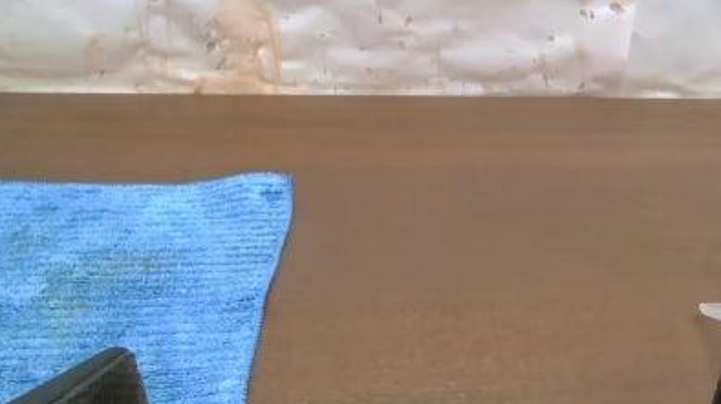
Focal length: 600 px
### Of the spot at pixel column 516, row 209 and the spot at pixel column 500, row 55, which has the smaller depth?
The spot at pixel column 516, row 209

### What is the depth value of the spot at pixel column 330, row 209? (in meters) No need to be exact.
0.44 m

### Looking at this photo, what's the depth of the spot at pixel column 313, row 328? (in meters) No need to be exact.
0.34 m

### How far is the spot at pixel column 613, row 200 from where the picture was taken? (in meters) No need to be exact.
0.45 m

